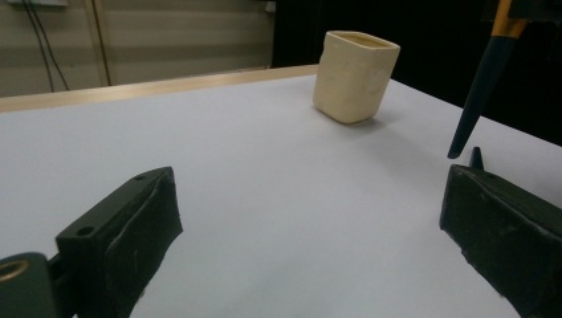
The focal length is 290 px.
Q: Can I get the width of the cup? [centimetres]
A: 9.7 centimeters.
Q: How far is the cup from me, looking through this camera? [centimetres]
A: 35.0 centimeters.
